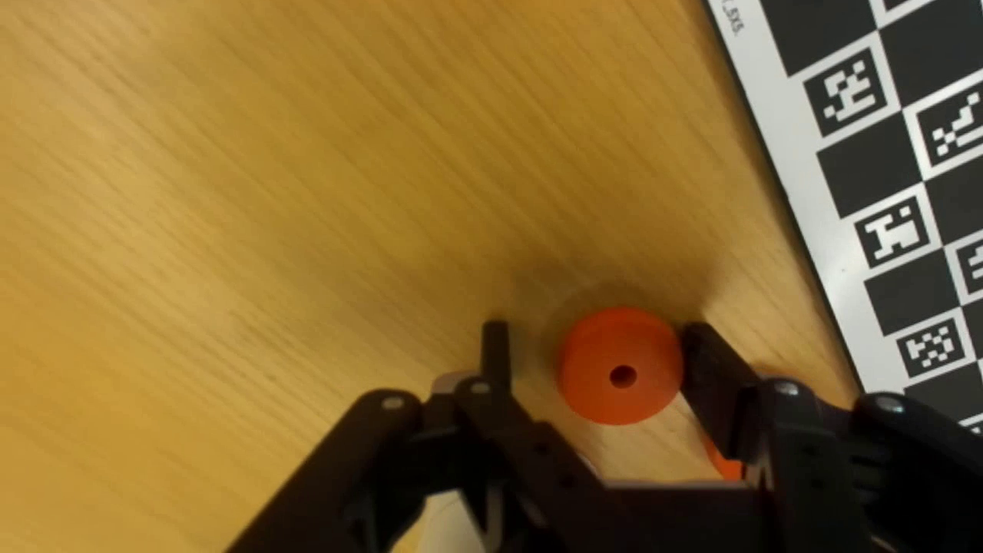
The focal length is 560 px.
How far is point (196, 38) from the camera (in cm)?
13.5
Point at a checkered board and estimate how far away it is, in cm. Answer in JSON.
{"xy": [858, 70], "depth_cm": 12.9}
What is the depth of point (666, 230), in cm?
15.3
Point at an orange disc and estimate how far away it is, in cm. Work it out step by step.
Pixel: (619, 375)
Endpoints: (559, 365), (682, 365)
Apparent size = 682 − 559 = 123 px
Physical size ≈ 3.4 cm
Distance from the camera = focal length × physical size ÷ apparent size = 560 × 3.4 ÷ 123 = 15.5 cm
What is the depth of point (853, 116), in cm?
13.3
